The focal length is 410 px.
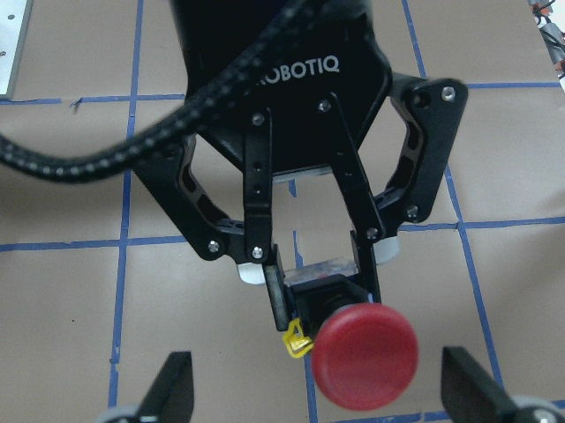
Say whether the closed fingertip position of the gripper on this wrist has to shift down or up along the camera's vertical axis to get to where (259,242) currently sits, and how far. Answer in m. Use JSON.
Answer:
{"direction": "up", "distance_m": 0.044}

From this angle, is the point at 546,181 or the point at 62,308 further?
the point at 546,181

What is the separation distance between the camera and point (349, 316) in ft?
0.44

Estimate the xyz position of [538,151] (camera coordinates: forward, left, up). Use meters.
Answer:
(0.650, -0.404, 0.096)

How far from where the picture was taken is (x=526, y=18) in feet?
2.48

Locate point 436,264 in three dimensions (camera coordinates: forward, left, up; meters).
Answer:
(0.572, -0.212, -0.074)

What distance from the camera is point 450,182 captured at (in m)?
0.62

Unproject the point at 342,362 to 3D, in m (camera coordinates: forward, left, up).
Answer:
(0.136, -0.019, -0.050)

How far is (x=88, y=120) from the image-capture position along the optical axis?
2.085ft

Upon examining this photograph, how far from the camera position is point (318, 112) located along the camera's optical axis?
0.16 meters

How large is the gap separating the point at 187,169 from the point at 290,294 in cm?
7.4

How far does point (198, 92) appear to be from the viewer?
10.8 cm

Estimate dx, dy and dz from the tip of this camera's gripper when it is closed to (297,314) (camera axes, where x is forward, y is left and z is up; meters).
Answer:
(0.025, 0.006, 0.011)

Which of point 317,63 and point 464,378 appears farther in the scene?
point 317,63

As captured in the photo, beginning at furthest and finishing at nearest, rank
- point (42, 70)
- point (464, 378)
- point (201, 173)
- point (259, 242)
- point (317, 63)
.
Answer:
point (42, 70)
point (201, 173)
point (259, 242)
point (317, 63)
point (464, 378)

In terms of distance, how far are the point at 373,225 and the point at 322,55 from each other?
7.4 centimetres

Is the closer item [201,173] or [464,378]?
[464,378]

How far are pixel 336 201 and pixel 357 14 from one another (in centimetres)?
46.3

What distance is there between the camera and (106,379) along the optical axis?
500 millimetres

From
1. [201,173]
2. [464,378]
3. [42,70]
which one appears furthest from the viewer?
[42,70]

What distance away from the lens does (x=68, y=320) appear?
1.719ft

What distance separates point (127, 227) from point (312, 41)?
49.0 centimetres

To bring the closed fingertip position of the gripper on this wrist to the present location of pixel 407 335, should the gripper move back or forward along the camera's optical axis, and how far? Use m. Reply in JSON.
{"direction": "back", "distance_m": 0.022}

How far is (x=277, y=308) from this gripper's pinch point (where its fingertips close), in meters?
0.04

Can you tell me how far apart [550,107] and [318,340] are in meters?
0.73

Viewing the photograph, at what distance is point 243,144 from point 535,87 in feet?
2.35

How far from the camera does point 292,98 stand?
161 mm
